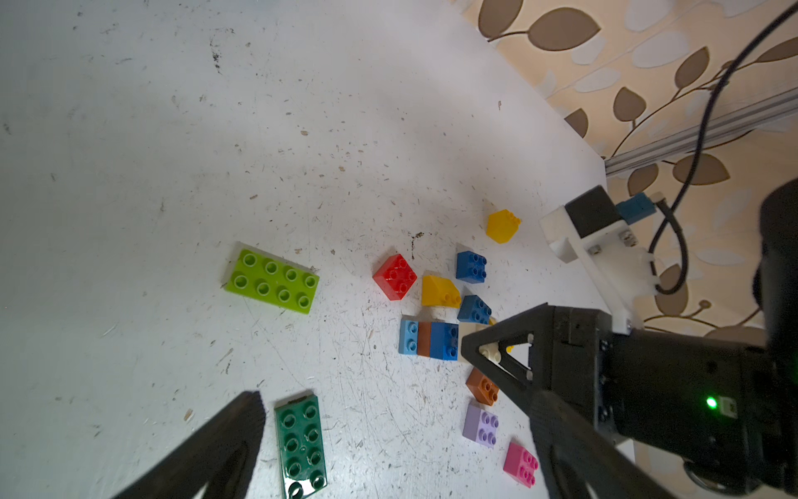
In image terms, is the needed movement of the lime plate seen at column 272, row 281 to the left or to the right to align it with the gripper?
Answer:
right
Quick check: is the dark green plate seen at column 300, row 445 to the right of the end effector? True or false?
Answer:
false
With respect to the picture, does the dark green plate seen at column 300, row 445 head down or up to reach the lime plate seen at column 272, row 281?
Answer:
up
